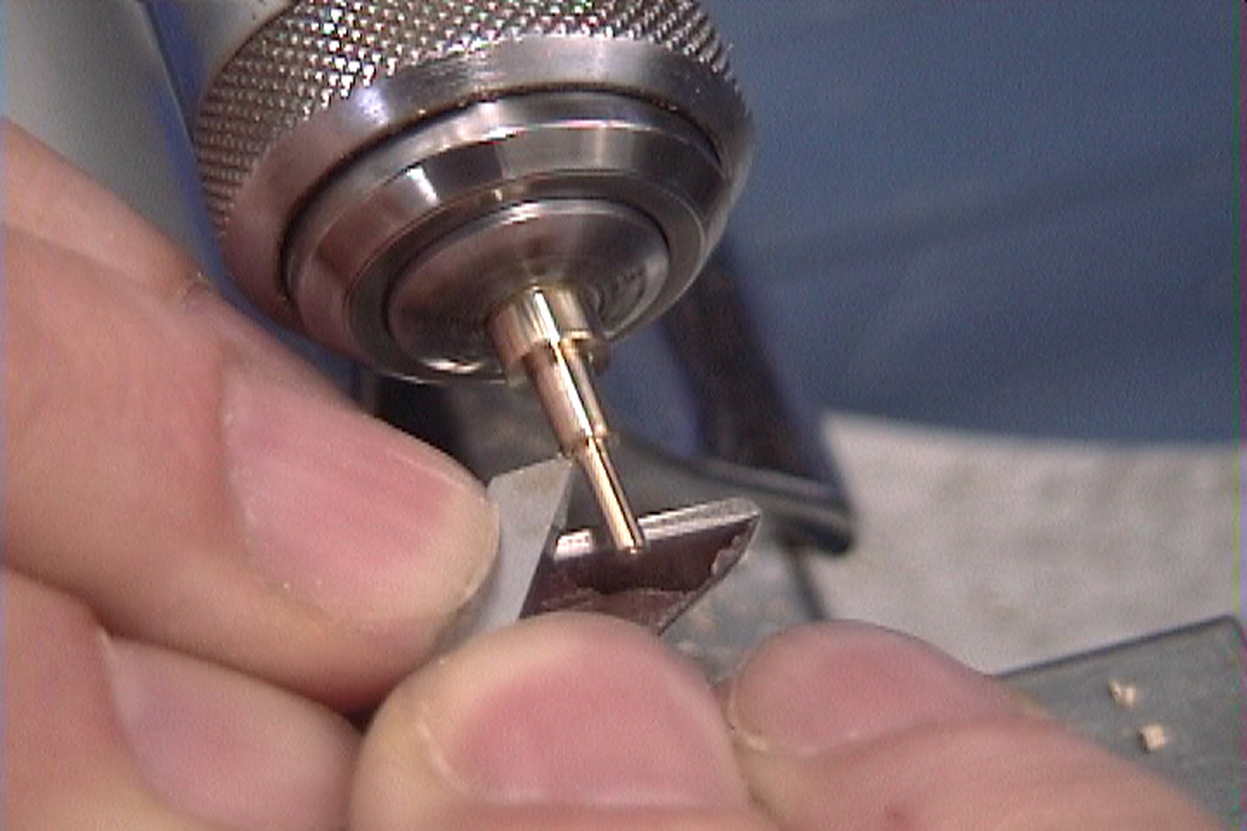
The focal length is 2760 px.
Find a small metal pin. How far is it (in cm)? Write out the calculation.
Position in the image: (567, 392)
Endpoints: (529, 291), (633, 551)
Apparent span = sqrt((633 - 529)**2 + (551 - 291)**2) = 280 px
Actual span ~ 1.5 cm
Distance = focal length * actual span / apparent span = 2760 * 1.5 / 280 = 14.8 cm
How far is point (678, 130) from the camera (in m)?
0.15
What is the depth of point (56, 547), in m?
0.13
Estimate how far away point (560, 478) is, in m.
0.14
